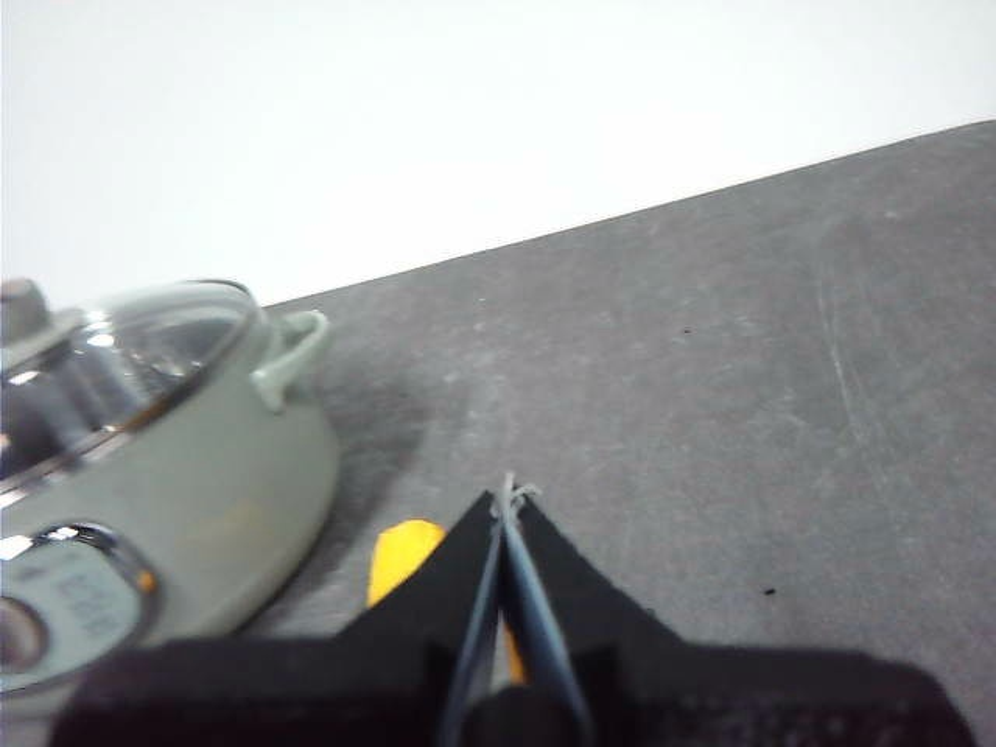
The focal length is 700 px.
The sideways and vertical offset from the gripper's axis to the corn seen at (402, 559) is 4.7 cm to the left and 11.5 cm down.
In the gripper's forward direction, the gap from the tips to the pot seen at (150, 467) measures 16.5 cm.
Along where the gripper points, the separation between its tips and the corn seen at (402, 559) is 14.1 cm.
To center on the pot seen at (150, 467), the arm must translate left.
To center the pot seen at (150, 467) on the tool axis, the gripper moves 16.1 cm to the left and 8.3 cm down.
